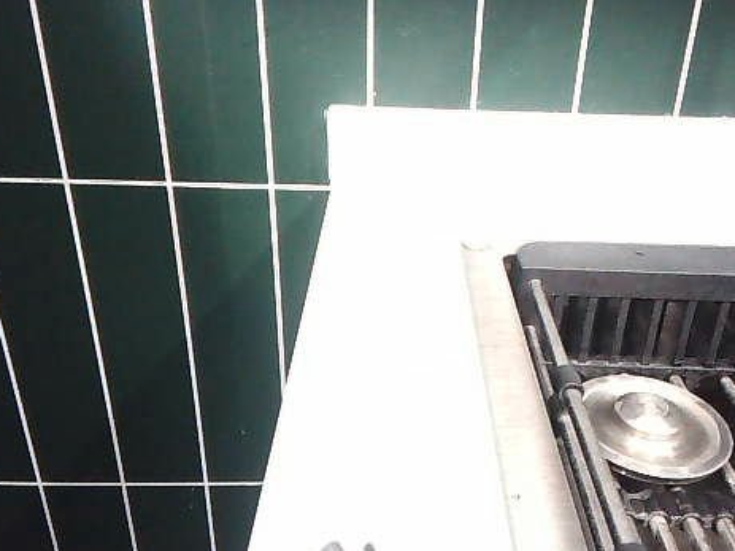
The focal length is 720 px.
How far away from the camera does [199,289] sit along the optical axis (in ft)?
1.994

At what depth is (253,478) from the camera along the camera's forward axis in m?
0.694

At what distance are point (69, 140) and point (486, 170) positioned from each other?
314 millimetres

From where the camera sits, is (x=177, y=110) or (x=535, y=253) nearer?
(x=535, y=253)

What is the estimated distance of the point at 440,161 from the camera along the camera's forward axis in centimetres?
54.9

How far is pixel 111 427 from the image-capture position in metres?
0.672

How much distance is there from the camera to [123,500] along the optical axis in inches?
27.93

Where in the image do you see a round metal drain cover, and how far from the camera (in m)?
(658,429), 0.367 m

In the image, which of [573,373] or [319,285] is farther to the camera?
[319,285]

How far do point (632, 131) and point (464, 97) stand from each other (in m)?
0.129

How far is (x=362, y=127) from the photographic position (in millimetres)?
539

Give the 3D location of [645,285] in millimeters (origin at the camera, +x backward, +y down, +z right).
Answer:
(-412, 6, 163)

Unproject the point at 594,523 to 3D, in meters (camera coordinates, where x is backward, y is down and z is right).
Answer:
(-0.261, 0.092, 0.084)

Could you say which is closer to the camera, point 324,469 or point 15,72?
point 324,469

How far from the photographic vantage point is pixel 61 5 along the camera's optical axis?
517 millimetres

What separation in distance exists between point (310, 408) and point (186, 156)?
316 mm

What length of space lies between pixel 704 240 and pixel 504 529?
1.006 feet

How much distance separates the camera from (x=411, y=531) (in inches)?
9.52
